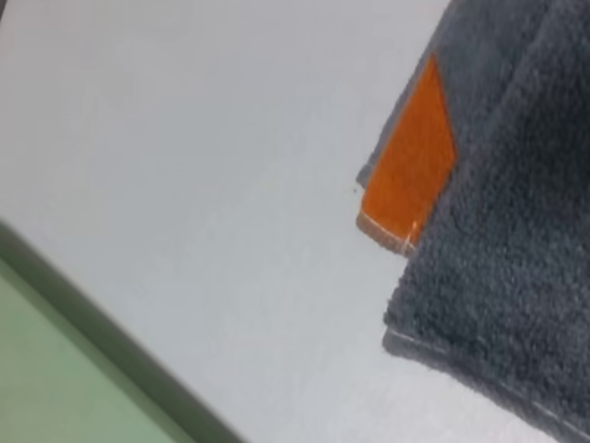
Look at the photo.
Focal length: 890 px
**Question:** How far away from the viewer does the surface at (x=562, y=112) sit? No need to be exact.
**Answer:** About 0.22 m from the camera.

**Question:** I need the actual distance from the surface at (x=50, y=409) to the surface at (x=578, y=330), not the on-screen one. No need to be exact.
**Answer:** My estimate is 0.20 m.

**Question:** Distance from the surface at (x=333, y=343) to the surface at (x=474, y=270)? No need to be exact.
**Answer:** 0.06 m or so.

